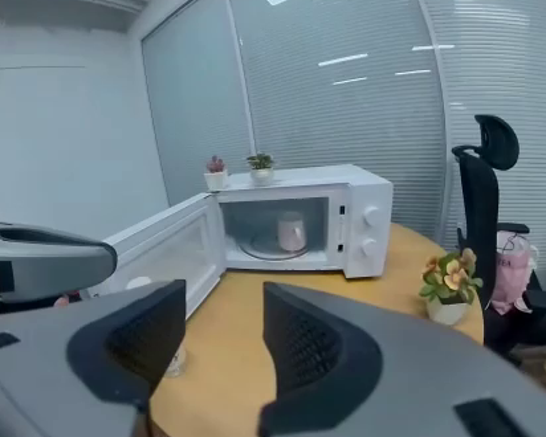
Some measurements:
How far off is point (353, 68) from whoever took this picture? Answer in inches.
33.8 in from the camera.

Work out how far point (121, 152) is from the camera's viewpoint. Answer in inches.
Around 55.7 in.

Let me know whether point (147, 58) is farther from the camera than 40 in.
Yes.

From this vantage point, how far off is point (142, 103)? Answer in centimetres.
Looks like 146.9 cm.

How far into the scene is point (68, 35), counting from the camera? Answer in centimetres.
70.9 cm, roughly.

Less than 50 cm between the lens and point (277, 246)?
No.

